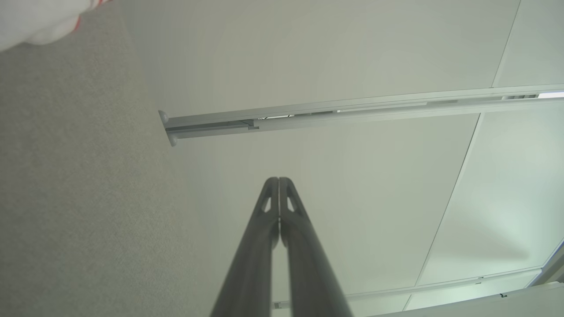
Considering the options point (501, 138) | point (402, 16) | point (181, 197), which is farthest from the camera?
point (501, 138)

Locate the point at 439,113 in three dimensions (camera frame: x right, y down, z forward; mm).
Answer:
(502, -174, 677)

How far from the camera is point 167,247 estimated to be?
0.878ft

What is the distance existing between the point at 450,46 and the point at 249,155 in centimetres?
66.0

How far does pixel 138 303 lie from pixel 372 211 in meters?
0.817

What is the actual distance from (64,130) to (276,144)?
0.569 metres

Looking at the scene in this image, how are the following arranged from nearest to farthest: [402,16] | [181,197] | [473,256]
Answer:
[181,197], [402,16], [473,256]

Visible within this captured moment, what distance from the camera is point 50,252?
127 mm

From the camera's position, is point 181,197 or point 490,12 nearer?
point 181,197

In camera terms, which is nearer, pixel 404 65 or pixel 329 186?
pixel 404 65

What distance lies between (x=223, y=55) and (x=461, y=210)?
3.527 feet

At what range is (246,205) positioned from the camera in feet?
2.619

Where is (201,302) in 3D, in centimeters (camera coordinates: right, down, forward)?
(-13.9, 23.1, 36.5)

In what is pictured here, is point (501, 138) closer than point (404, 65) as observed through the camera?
No

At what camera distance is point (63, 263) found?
13.4cm

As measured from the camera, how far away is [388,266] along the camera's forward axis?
3.306 ft

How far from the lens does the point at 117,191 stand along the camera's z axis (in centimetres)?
19.3

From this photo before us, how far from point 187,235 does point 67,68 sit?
10.27 inches

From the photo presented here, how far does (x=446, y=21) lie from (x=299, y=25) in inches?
15.50

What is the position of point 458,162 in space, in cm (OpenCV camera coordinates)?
(64.6, -2.1, 77.2)

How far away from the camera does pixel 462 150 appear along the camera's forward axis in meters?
0.752

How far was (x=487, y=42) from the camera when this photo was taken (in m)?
0.582

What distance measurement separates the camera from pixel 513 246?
0.996 m
